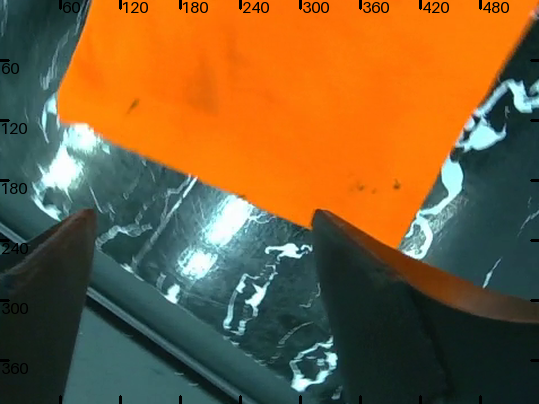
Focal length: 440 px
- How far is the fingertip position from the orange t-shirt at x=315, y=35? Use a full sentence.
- Measured at the fingertips, my distance to the orange t-shirt at x=315, y=35 is 128 mm.
